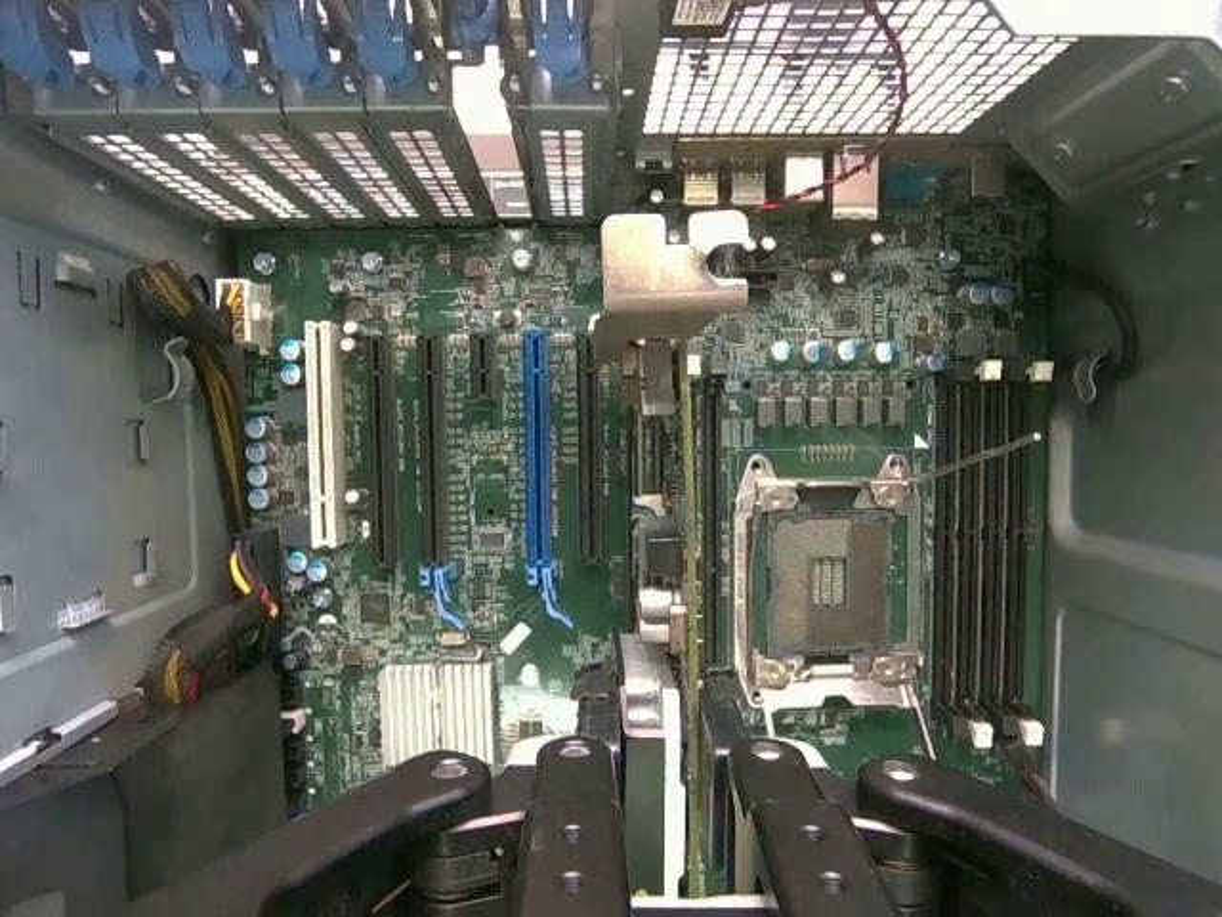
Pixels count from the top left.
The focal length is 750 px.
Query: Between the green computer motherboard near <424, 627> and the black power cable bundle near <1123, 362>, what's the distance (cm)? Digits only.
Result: 27.9
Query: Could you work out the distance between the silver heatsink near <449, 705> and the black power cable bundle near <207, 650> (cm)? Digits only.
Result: 9.7
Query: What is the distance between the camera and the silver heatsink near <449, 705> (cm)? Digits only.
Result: 29.8
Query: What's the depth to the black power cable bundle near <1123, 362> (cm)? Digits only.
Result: 26.5
